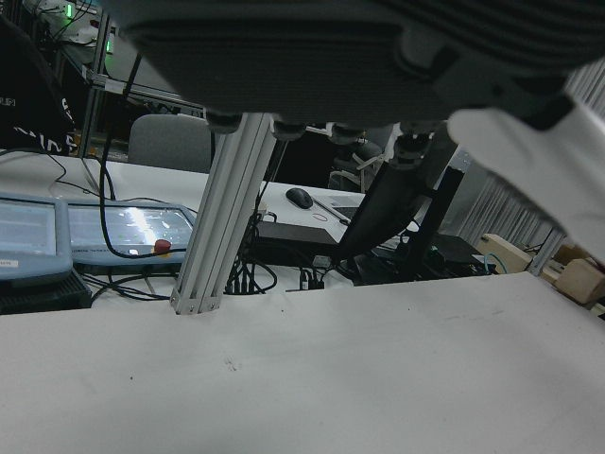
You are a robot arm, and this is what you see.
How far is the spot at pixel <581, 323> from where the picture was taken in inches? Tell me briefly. Approximately 45.9 inches.
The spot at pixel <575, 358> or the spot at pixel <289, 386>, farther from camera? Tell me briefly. Probably the spot at pixel <575, 358>.
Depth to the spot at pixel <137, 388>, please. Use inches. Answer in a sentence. The camera is 18.4 inches from the spot at pixel <137, 388>.
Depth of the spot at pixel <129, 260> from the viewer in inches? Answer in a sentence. It's roughly 29.5 inches from the lens.
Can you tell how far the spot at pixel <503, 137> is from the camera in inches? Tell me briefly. Approximately 3.5 inches.
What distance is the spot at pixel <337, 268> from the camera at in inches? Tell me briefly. Maybe 42.3 inches.
